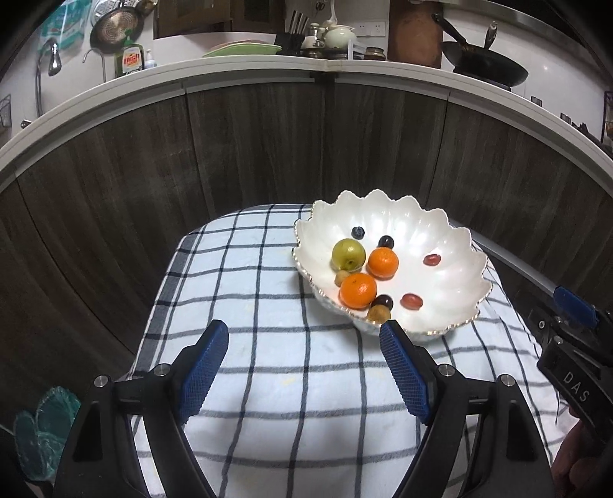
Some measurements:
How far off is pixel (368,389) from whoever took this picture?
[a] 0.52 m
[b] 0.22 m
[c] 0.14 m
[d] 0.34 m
b

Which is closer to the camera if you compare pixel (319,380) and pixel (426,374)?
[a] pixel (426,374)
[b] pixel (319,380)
a

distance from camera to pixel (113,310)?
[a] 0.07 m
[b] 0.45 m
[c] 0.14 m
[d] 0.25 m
b

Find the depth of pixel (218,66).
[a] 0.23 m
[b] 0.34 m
b

